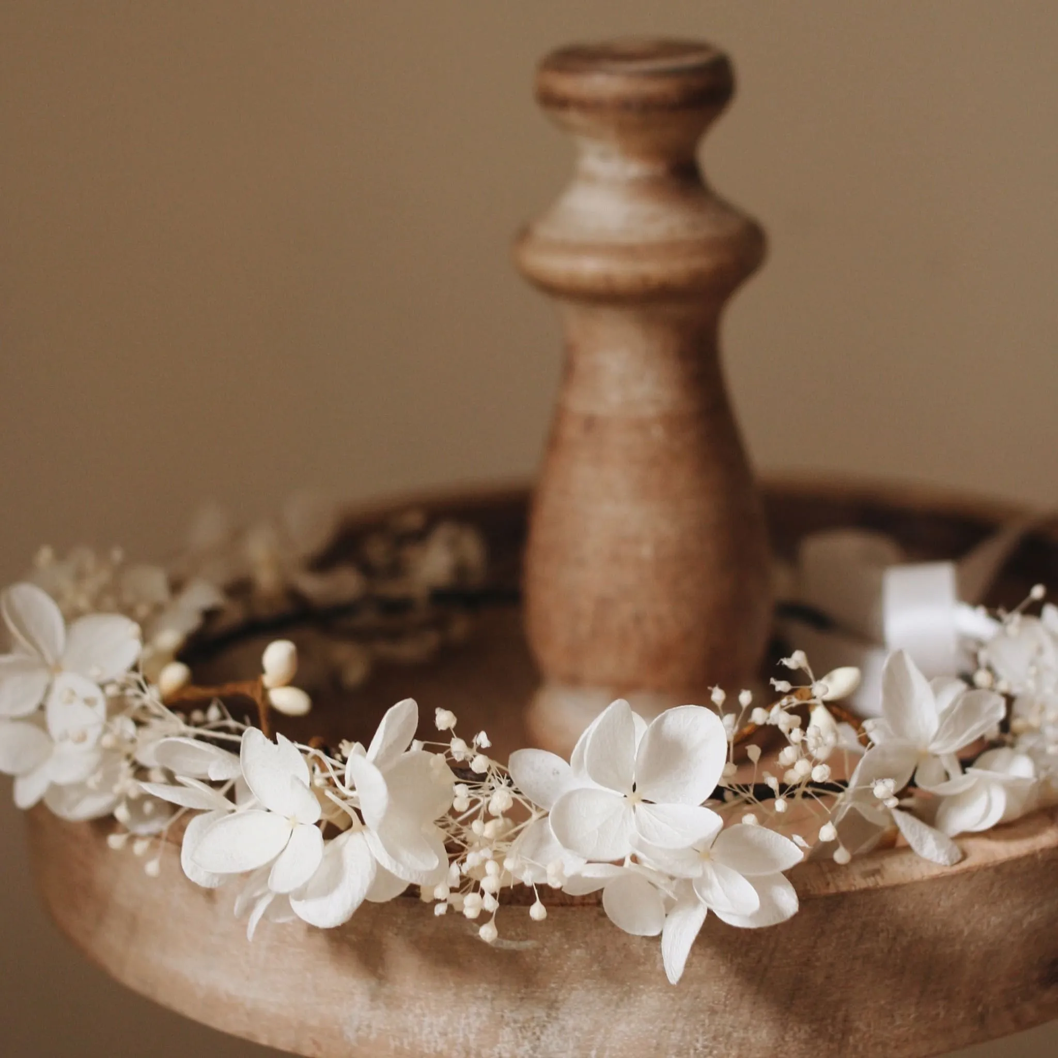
**Kindly provide the distance between the white hydrangea flower at pixel (383, 825) and the white ribbon at pixel (892, 604). I need it in centimetres.**
16.3 cm

**What distance separates the wooden candlestick from the camera (centimetres)?**
45.9 cm

**Can you tell how far the white ribbon is from the camera (centimetres)?**
49.4 cm

**Based on this photo, what's the distance between the cluster of tiny buds at pixel (483, 836) and the white flower petal at pixel (338, 883) (centimetres)?**
2.5 cm

**Checking: how far is the white hydrangea flower at pixel (383, 825) from my camera right now (centimetres)?**
37.3 cm

